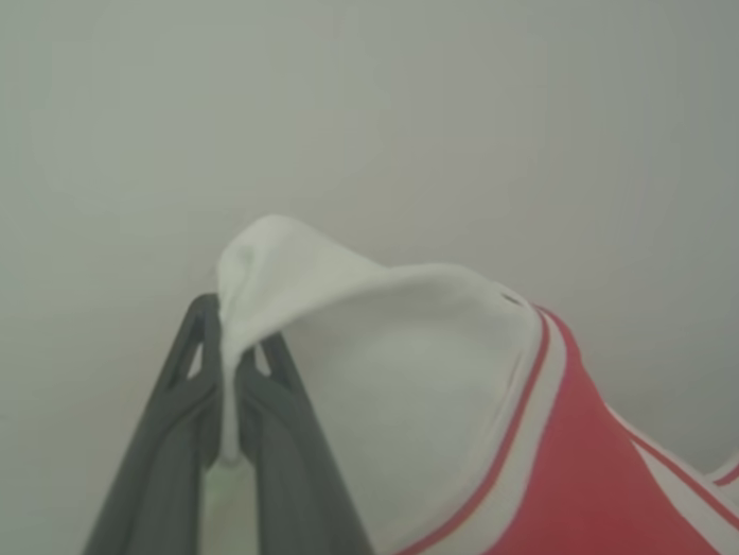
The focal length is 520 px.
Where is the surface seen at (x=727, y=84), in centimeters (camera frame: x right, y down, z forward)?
(17.4, -9.5, 28.8)

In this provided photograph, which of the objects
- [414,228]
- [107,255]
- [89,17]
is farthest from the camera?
[414,228]

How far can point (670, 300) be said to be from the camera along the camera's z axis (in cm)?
35.6

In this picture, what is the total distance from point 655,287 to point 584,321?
0.046m

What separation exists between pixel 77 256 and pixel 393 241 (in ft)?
0.545

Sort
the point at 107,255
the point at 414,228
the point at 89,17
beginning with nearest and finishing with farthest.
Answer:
the point at 89,17, the point at 107,255, the point at 414,228

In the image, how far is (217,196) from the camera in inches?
9.90

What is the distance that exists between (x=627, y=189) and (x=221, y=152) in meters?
0.208

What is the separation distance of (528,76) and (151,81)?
0.174m

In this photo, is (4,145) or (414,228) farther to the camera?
(414,228)

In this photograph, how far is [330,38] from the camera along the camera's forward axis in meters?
0.236

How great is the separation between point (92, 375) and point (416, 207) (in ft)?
0.656

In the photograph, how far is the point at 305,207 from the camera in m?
0.265

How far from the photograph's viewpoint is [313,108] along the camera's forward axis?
0.813 ft

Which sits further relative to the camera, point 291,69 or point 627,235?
point 627,235

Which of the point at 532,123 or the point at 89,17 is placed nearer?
the point at 89,17

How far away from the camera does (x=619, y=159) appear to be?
28.6 centimetres

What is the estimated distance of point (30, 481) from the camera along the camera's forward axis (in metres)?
0.277

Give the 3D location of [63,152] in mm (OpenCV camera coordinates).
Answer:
(-144, -60, 221)

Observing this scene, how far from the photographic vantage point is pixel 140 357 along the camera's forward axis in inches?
10.63

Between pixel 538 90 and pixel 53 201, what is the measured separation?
237 millimetres

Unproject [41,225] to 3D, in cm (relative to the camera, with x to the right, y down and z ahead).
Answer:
(-16.2, -2.6, 22.9)

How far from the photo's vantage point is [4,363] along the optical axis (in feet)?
0.812
